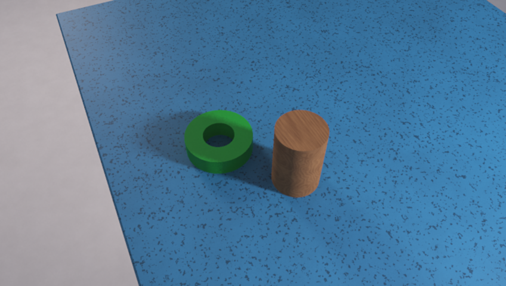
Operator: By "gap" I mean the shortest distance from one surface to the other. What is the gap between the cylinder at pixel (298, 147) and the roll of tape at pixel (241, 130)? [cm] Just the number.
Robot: 2.7
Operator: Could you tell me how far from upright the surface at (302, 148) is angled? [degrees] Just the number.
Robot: 88
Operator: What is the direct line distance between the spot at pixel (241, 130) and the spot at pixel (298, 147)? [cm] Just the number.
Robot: 9.5
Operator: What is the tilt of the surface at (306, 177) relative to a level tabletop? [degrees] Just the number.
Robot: 90
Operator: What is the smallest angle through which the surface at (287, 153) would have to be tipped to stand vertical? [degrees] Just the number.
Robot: 0
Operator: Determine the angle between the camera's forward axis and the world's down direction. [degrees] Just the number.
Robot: 39
